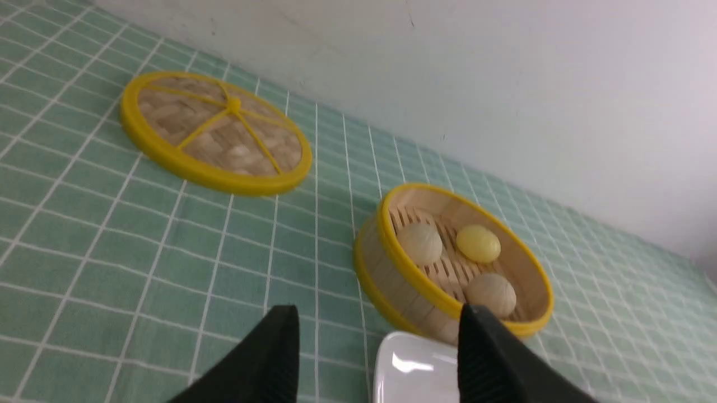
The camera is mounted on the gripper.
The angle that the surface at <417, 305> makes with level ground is 88°.
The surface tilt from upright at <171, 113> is 74°.
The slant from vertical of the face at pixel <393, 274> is 2°.
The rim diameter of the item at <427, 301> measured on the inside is 214 mm.
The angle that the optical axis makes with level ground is 30°.
